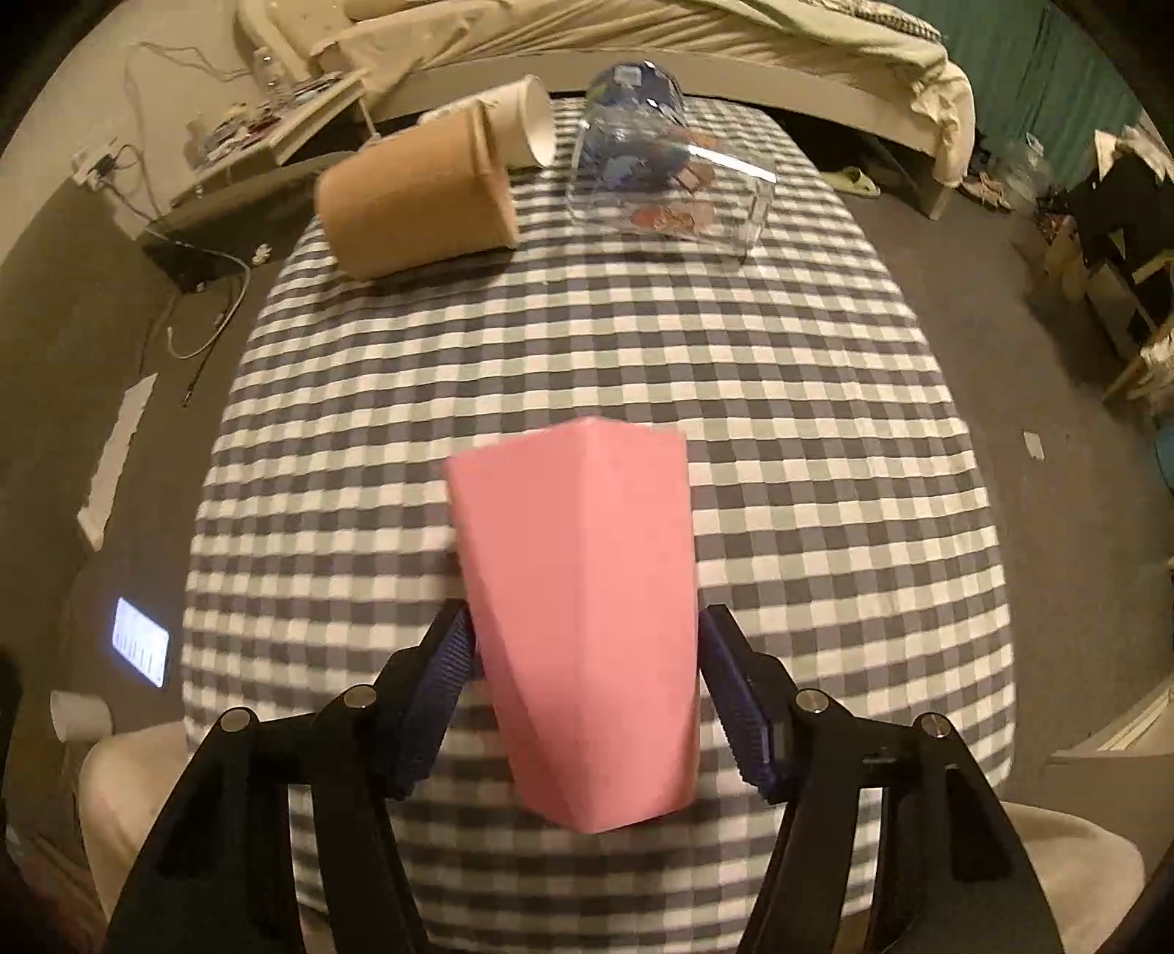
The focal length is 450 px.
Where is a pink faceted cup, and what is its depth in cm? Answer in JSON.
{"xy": [588, 610], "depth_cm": 8.8}
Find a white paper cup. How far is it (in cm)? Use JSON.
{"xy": [525, 118], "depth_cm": 20.4}
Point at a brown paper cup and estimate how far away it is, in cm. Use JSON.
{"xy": [419, 199], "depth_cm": 16.0}
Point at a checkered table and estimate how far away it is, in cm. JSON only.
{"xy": [734, 368], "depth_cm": 18.3}
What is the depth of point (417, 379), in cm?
19.0
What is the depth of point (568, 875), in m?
0.12
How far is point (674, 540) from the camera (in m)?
0.10
